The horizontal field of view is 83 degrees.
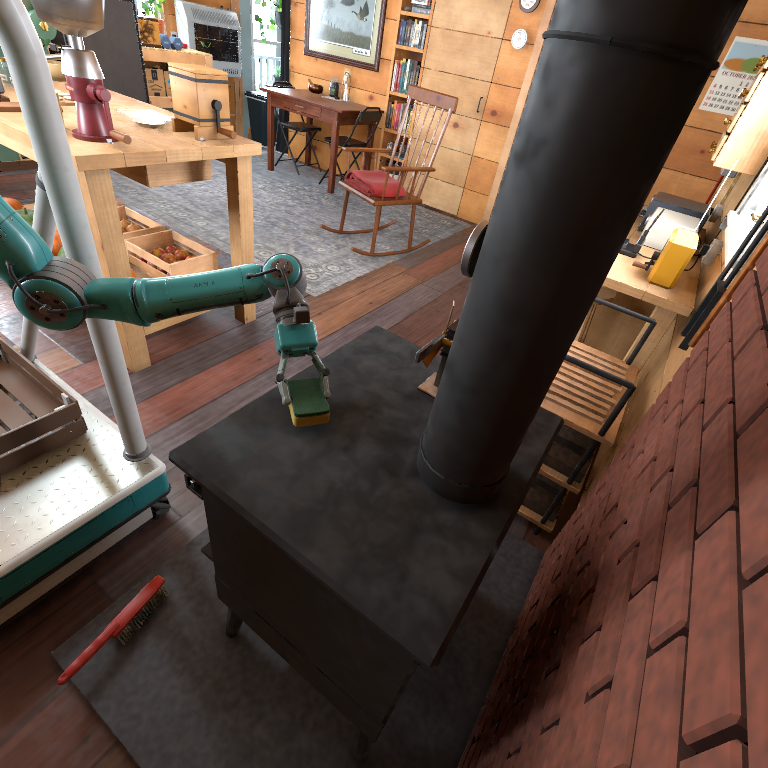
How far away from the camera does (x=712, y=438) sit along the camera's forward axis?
563mm

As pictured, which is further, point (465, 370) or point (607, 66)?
point (465, 370)

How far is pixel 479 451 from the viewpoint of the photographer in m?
0.630

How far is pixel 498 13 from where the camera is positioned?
3567mm

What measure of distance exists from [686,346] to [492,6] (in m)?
3.924

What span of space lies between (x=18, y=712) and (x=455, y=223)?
4.392 meters

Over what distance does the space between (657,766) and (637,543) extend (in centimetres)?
36.5

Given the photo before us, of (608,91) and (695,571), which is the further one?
(695,571)

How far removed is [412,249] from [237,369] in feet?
6.605

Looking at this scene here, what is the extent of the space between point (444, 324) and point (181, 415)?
160.2 cm

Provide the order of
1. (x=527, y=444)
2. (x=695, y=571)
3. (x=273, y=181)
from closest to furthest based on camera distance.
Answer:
(x=695, y=571) < (x=527, y=444) < (x=273, y=181)

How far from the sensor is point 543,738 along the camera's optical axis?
57.2cm

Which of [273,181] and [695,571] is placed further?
[273,181]

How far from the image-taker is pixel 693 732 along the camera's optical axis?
30.5 cm

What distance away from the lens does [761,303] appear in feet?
2.270

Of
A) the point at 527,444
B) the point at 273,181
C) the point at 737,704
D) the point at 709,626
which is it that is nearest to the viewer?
the point at 737,704

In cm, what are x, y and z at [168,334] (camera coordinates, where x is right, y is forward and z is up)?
(-107.8, 215.5, 24.8)

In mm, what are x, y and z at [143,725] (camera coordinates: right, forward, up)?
(-540, 967, -766)

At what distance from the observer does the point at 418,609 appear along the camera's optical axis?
1.844 ft

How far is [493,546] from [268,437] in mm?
410

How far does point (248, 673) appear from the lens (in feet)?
3.525

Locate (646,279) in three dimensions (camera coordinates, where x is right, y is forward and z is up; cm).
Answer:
(100.1, 164.3, 39.8)

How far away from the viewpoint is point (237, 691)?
1043mm
